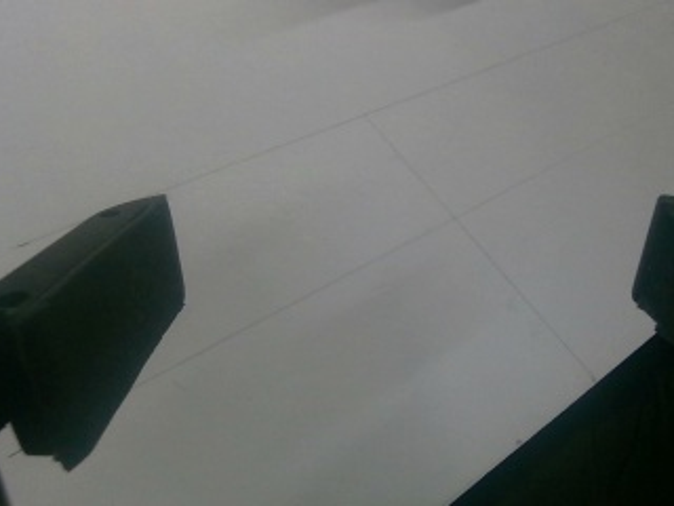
Compare the depth of the spot at (7, 213) and the spot at (637, 169); which is closer to the camera? Format: JSON
Answer:
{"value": "spot at (7, 213)"}
The spot at (100, 479) is how far from the camera (centimeters)? Format: JSON
Answer:
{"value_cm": 17.8}
Is the spot at (571, 209) set back farther from the camera than the spot at (209, 395)? Format: JSON
Answer:
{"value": true}
Compute the depth of the spot at (192, 182) in camera coordinates. Measure in centimeters. Format: JSON
Answer:
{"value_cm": 25.6}
What depth would a depth sensor at the camera report for the spot at (1, 346) (centimeters)? Format: JSON
Answer:
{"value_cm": 5.7}
Checking: how far is the spot at (571, 209) from the spot at (637, 169) (centimeters)? Format: JSON
Answer:
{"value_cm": 6.4}
